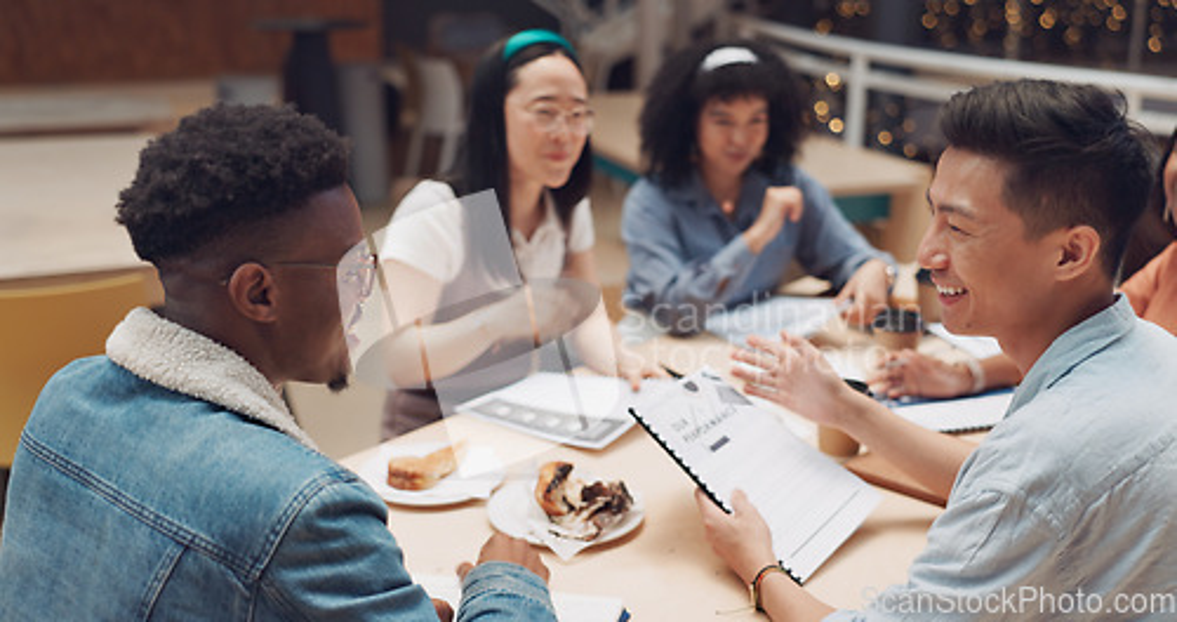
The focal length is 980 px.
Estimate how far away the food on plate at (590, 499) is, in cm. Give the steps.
Edges: (536, 501), (634, 501)
Actual size: about 13.3 cm
Size in pixels = 634 - 536 = 98 px
Depth = focal length * actual size / size in pixels = 980 * 13.3 / 98 = 133.0 cm
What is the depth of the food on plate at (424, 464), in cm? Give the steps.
Edges: (386, 478), (459, 461)
Actual size: about 10.9 cm
Size in pixels = sqrt((459 - 386)^2 + (478 - 461)^2) = 75 px
Depth = focal length * actual size / size in pixels = 980 * 10.9 / 75 = 142.4 cm
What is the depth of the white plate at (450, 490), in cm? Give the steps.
Edges: (360, 476), (507, 467)
Actual size: about 21.9 cm
Size in pixels = sqrt((507 - 360)^2 + (476 - 467)^2) = 147 px
Depth = focal length * actual size / size in pixels = 980 * 21.9 / 147 = 146.0 cm
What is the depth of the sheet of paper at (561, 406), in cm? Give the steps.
Edges: (455, 409), (635, 423)
Actual size: about 30.7 cm
Size in pixels = sqrt((635 - 455)^2 + (423 - 409)^2) = 181 px
Depth = focal length * actual size / size in pixels = 980 * 30.7 / 181 = 166.2 cm
